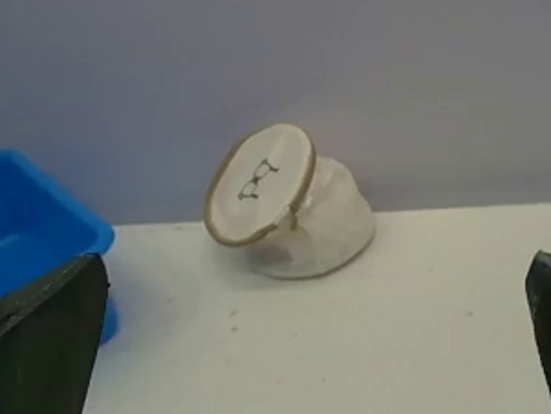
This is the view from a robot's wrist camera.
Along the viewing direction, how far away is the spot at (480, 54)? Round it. 79 cm
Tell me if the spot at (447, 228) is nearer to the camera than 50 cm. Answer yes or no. No
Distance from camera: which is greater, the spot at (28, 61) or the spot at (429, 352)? The spot at (28, 61)
